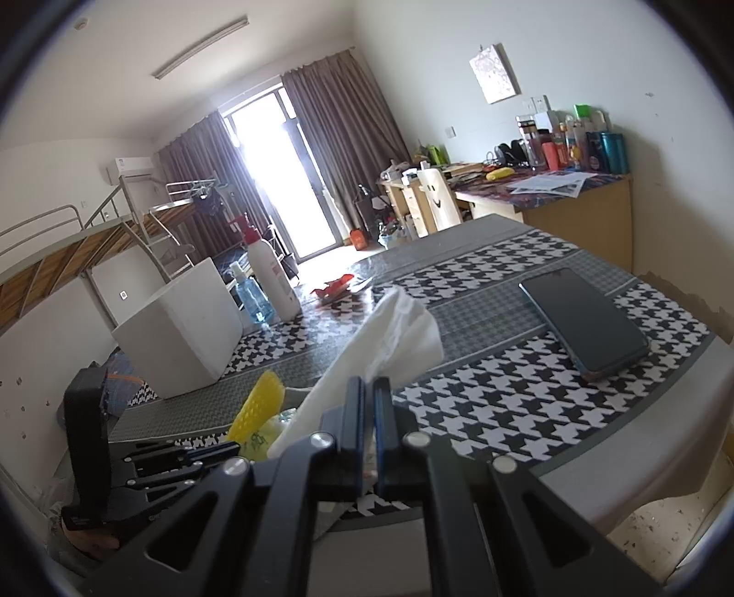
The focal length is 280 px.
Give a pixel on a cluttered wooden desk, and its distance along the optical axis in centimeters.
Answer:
(578, 215), 57.2 centimeters

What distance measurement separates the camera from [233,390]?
33.8 cm

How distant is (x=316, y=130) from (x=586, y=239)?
348.7cm

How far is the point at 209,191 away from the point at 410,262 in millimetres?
2956

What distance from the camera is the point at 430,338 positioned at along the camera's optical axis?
128mm

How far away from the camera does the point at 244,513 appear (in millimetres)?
52

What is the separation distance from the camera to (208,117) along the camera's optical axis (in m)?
2.720

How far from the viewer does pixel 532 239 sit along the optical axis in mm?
387

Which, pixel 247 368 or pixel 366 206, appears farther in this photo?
pixel 366 206

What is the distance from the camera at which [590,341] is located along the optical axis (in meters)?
0.173

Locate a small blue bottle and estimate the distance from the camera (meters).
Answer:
[252,299], 0.493 meters

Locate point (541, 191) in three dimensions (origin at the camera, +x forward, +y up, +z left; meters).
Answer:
(0.592, 0.323, -0.460)

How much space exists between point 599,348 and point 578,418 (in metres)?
0.062

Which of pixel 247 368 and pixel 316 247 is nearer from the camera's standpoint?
pixel 247 368

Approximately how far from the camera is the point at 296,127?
3.126 meters

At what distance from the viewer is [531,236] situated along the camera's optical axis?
398mm

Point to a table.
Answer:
(573, 404)

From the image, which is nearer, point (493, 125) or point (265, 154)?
point (493, 125)

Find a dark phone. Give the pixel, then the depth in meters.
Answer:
(585, 318), 0.194 meters

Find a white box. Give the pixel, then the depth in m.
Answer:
(183, 335), 0.331 m

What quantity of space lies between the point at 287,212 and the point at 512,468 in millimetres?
4044

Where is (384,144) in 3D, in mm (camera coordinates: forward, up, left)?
(3187, 2187, -216)
